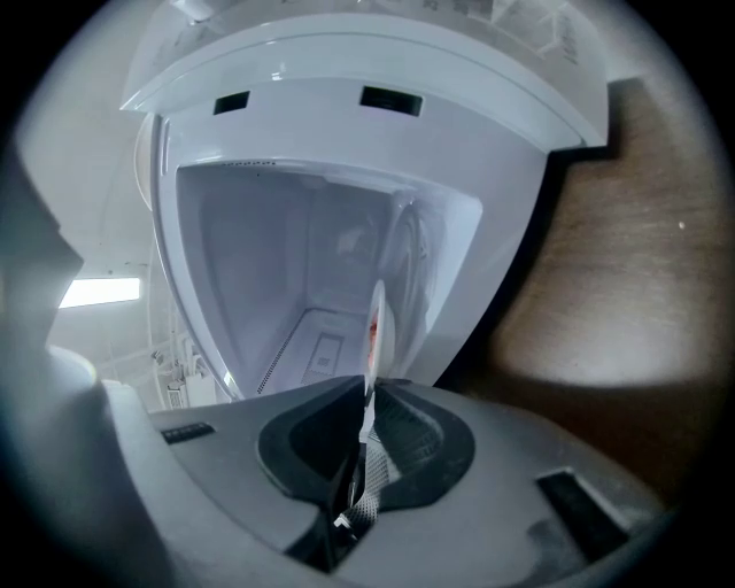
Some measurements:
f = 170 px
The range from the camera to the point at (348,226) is 31 cm.
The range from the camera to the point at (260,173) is 13 cm.
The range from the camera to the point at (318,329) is 37 cm.
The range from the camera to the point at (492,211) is 6 cm.
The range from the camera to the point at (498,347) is 9 cm.
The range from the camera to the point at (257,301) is 20 cm.
